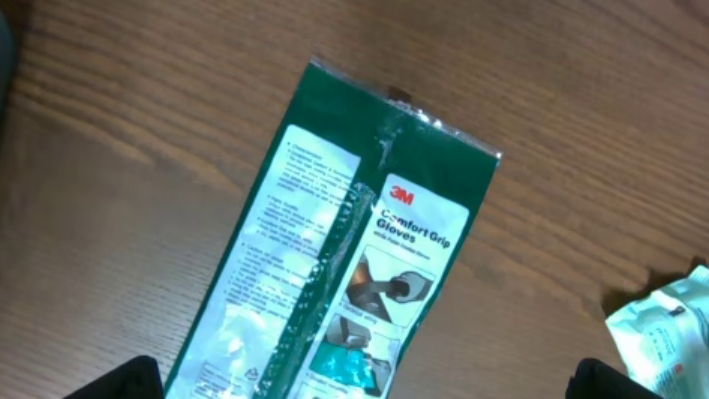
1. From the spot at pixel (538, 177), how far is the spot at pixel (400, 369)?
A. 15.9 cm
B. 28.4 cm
A
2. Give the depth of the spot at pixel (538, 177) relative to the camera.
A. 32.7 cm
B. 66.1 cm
A
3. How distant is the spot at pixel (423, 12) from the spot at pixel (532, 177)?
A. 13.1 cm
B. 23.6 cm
A
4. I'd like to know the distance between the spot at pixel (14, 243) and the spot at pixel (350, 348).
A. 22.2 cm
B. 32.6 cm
A
